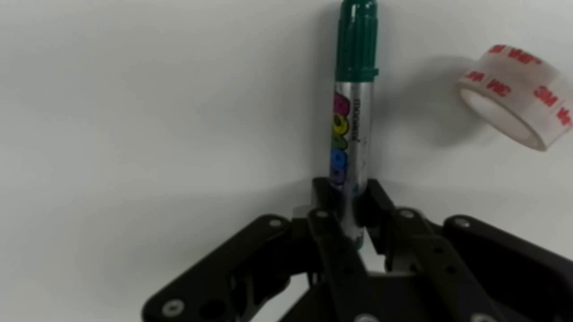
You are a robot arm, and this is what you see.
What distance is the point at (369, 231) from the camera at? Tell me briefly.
Roughly 15.7 cm.
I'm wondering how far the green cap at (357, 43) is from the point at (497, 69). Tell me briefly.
Roughly 5.3 cm in a straight line.
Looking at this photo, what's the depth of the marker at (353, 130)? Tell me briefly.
Maybe 14.3 cm.
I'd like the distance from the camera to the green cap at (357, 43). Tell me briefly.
The camera is 13.2 cm from the green cap at (357, 43).
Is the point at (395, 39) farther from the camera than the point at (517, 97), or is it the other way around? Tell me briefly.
The point at (395, 39), by depth.
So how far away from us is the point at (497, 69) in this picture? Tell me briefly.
Close to 12.2 cm.
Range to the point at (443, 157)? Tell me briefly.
Maybe 16.6 cm.
